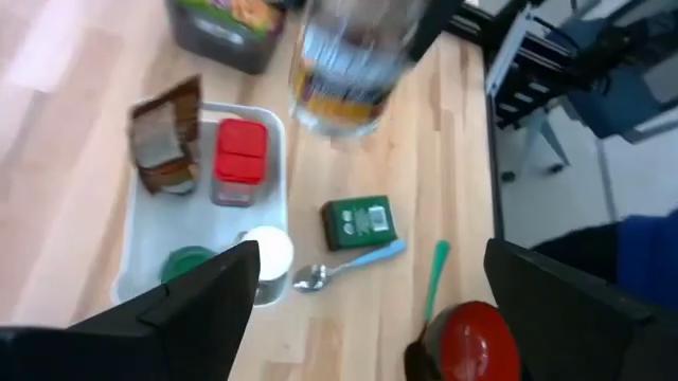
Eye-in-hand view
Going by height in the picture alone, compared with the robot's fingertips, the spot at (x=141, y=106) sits higher.
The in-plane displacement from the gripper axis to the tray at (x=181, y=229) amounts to 18.0 cm to the left and 10.2 cm down.
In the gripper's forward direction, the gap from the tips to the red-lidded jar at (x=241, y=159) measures 21.4 cm.
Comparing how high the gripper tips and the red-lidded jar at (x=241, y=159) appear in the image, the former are lower.
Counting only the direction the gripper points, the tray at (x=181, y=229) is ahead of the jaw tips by 22.8 cm.
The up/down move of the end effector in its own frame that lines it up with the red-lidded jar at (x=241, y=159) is 2.3 cm down.
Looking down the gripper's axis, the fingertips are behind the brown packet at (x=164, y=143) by 21.8 cm.
